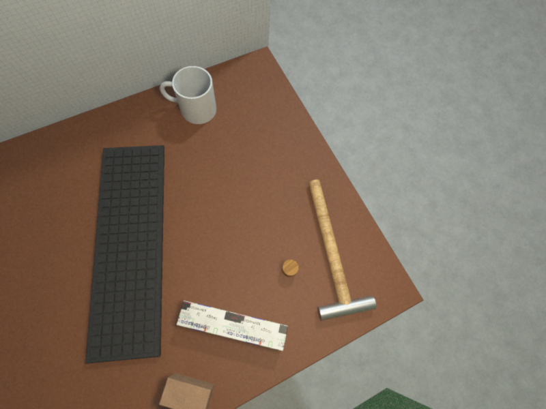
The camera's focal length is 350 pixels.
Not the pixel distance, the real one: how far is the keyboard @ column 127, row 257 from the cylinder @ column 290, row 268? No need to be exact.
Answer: 0.32 m
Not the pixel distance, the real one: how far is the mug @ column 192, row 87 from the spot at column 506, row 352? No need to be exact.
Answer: 1.46 m
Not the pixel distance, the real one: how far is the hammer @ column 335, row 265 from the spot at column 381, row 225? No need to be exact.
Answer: 0.84 m
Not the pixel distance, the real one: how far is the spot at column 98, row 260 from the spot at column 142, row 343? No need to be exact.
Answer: 0.18 m
